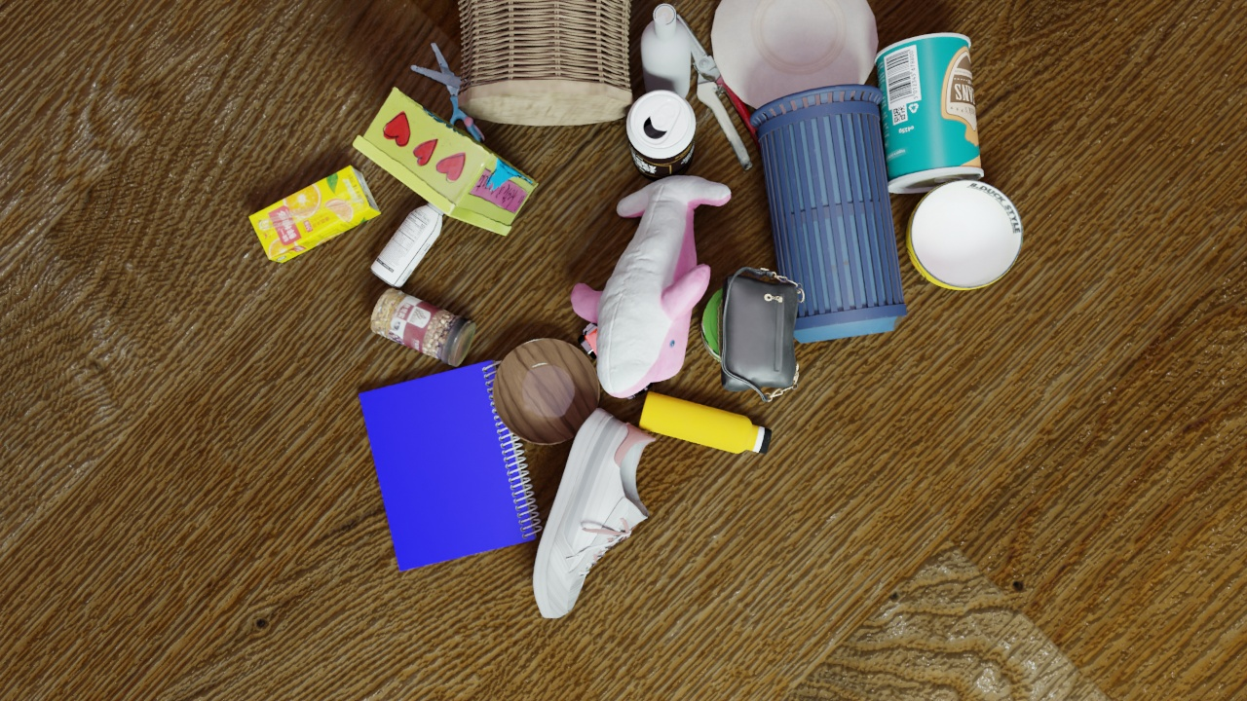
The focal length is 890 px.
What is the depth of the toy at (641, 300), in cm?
96.4
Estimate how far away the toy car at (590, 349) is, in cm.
100.4
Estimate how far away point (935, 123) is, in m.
0.916
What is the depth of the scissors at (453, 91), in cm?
104.5
